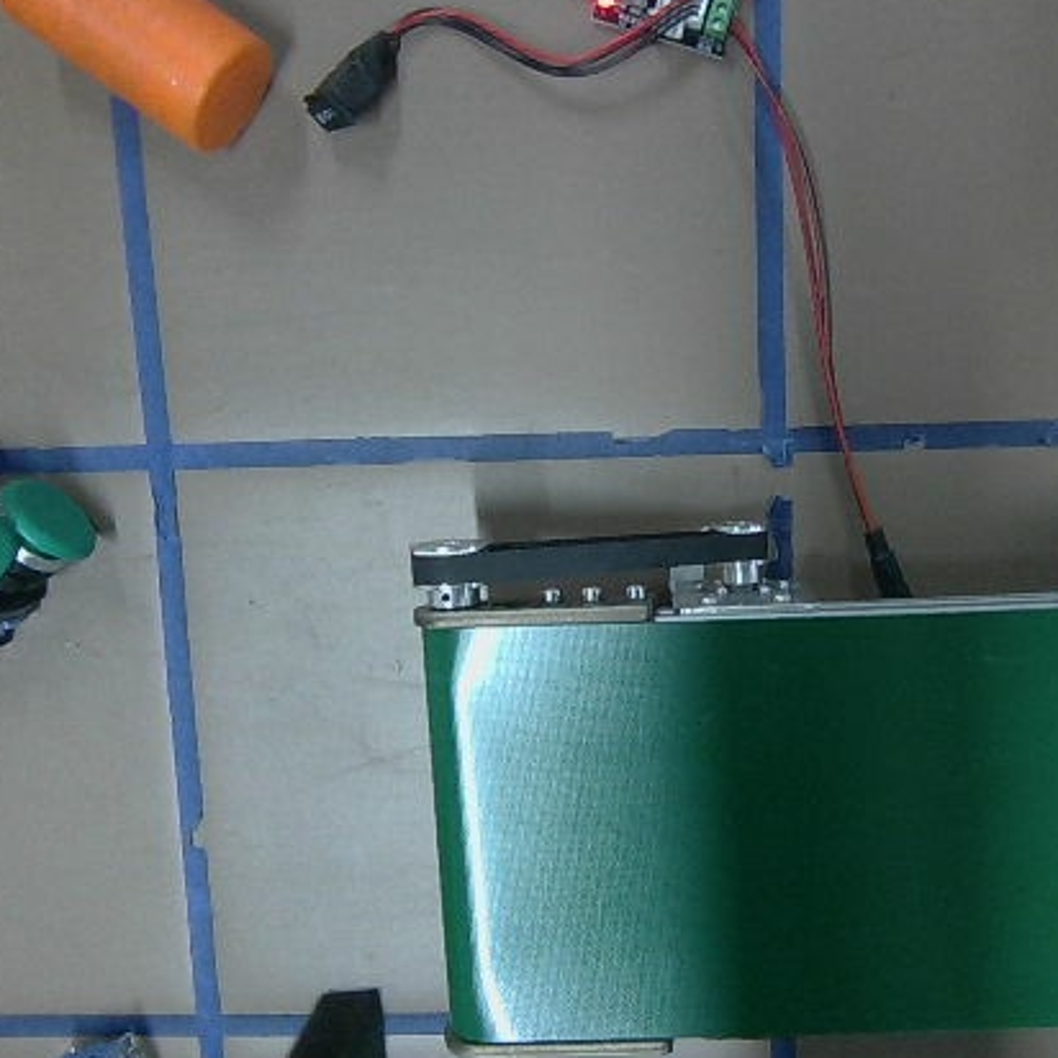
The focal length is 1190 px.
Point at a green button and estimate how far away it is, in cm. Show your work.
Location: (42, 512)
Edge pixels: (12, 483), (85, 556)
Size in pixels = sqrt((85 - 12)**2 + (556 - 483)**2) = 103 px
Physical size ~ 3.7 cm
Depth = focal length * physical size / size in pixels = 1190 * 3.7 / 103 = 42.7 cm
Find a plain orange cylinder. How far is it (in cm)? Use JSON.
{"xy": [129, 24], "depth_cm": 40.1}
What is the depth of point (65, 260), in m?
0.46
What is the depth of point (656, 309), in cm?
45.2
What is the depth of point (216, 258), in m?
0.45
